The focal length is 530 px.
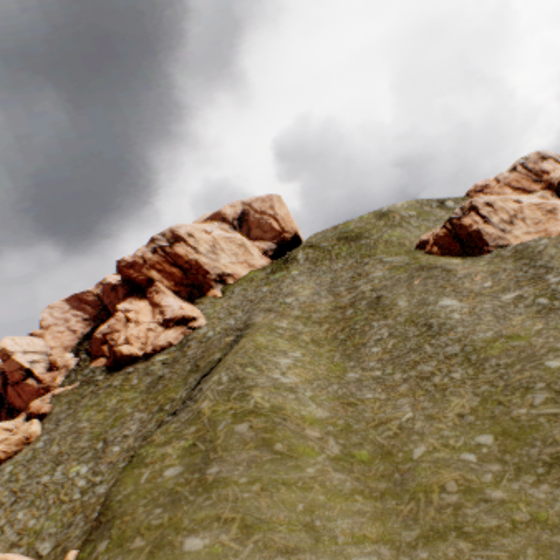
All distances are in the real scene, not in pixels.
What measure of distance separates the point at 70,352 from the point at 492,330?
5963 cm

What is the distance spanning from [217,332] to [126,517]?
35874 mm

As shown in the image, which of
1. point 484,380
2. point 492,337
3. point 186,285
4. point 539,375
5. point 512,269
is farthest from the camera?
point 186,285

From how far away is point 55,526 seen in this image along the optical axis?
41.0 meters

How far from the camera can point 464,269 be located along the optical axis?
50251 millimetres

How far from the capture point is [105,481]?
4349cm

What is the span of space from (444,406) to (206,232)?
56.3 m

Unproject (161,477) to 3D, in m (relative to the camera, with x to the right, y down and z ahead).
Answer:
(-6.48, 11.07, 29.54)

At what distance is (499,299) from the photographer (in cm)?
4062

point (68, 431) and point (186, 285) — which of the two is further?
point (186, 285)

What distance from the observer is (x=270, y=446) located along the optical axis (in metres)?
29.0

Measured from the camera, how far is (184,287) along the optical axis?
74236 mm

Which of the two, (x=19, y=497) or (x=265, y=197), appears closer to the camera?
(x=19, y=497)

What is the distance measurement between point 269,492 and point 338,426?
23.3 feet

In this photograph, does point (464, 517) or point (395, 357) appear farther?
point (395, 357)

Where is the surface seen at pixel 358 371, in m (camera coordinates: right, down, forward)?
(5.80, 6.79, 37.98)

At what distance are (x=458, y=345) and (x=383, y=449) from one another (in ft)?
36.7

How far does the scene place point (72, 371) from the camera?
2755 inches

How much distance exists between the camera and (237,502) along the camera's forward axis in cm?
2444

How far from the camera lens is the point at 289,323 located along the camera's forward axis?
171ft

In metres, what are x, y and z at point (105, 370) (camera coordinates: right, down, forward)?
(-20.27, 11.20, 66.59)

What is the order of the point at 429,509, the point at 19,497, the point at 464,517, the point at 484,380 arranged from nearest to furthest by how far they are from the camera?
the point at 464,517
the point at 429,509
the point at 484,380
the point at 19,497

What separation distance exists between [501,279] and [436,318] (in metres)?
8.54
